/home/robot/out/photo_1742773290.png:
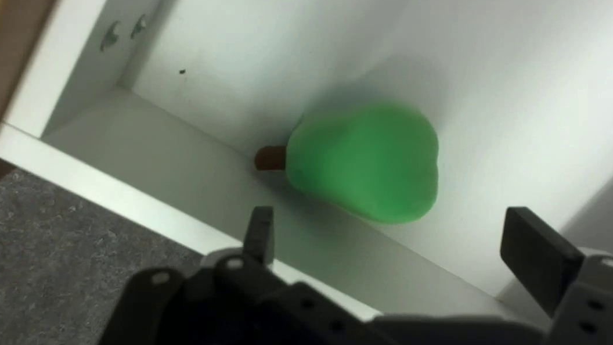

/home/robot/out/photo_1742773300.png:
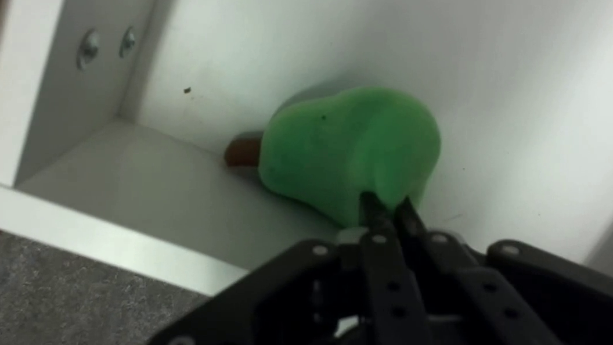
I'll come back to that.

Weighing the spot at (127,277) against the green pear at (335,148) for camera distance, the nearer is the green pear at (335,148).
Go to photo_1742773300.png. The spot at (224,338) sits 8.9 cm from the camera.
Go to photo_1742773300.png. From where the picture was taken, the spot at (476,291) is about 9.7 cm away.
